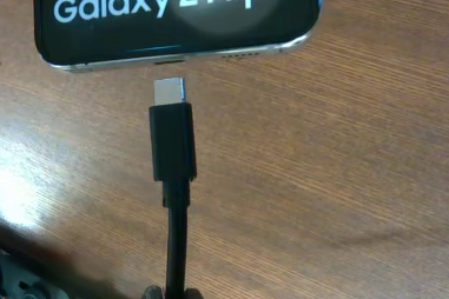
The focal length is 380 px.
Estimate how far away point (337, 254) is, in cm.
28.2
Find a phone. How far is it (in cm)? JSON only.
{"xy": [132, 8], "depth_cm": 8.3}
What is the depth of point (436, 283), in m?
0.26
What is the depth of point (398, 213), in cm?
27.0
